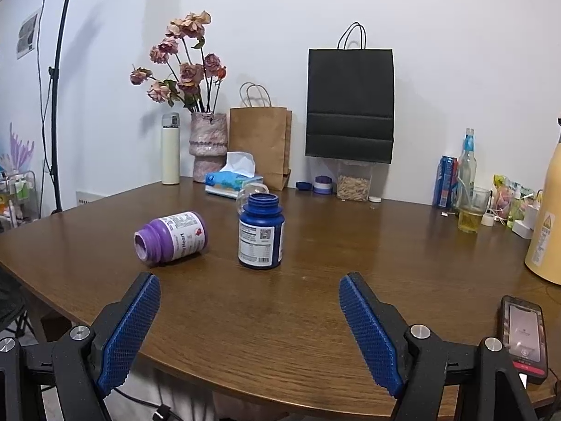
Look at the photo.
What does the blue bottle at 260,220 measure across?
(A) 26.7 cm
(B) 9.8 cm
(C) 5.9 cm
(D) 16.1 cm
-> C
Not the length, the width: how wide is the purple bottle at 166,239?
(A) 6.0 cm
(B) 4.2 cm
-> A
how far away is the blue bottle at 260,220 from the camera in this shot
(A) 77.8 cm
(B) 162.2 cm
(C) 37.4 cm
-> C
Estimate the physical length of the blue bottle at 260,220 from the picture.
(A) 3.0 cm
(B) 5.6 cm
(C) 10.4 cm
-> C
